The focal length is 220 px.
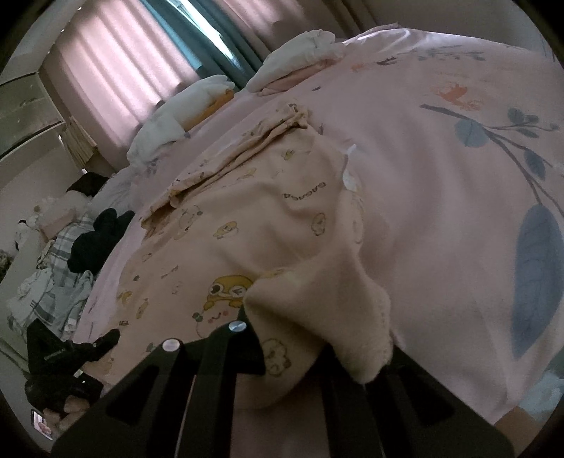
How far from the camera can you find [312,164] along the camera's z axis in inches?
6.22

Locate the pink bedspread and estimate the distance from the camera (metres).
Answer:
(440, 211), 0.082 metres

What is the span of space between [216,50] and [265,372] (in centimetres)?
152.4

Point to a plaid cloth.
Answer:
(60, 267)

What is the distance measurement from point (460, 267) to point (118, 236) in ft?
2.761

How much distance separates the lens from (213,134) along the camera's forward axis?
60.0 centimetres

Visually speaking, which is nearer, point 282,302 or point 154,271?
point 282,302

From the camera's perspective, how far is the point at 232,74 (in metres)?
1.081

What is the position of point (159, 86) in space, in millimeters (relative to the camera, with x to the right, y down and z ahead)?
(-833, -983, 1049)

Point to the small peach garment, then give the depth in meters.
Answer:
(268,211), 0.151 meters

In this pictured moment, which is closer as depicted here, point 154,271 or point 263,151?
point 154,271

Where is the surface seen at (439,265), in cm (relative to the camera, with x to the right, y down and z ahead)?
(6.3, 1.4, 6.9)

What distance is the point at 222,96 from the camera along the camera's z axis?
0.699 meters

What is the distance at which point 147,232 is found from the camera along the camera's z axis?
326 millimetres

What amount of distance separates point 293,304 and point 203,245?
12.5 centimetres

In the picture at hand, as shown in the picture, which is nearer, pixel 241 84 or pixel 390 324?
pixel 390 324

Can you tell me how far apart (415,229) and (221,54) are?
148.0 centimetres

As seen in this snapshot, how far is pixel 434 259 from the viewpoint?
0.072 metres

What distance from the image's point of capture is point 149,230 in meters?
0.328

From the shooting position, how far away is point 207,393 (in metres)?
0.044
